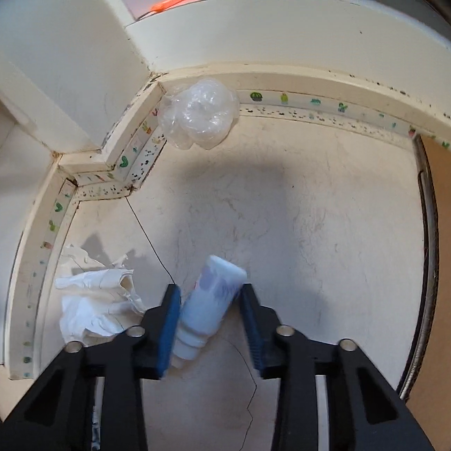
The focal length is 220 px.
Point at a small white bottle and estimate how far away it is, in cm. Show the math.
Position in the image: (221, 279)
Opposite edges: (183, 304), (220, 323)
Apparent size = √((220 - 183)² + (323 - 304)²) = 42 px
Actual size ≈ 2.2 cm
Distance = focal length · actual size / apparent size = 220 · 2.2 / 42 = 11.5 cm
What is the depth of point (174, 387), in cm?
11.9
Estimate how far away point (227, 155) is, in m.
0.158
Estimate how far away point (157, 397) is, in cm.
11.9
